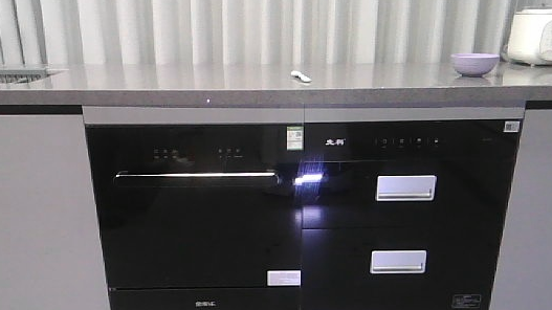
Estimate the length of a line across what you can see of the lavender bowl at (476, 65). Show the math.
True span ≈ 11.4 cm
Edge pixels: (453, 65), (495, 65)
Span in pixels = 495 - 453 = 42 px
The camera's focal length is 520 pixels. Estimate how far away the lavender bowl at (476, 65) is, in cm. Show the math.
Distance from the camera = focal length * true span / span in pixels = 520 * 11.4 / 42 = 141.1 cm
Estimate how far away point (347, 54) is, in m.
1.947
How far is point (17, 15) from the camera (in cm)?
184.5
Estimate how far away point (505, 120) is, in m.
1.383
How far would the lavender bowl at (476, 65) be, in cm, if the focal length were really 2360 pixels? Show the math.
Distance from the camera = focal length * true span / span in pixels = 2360 * 11.4 / 42 = 640.6 cm
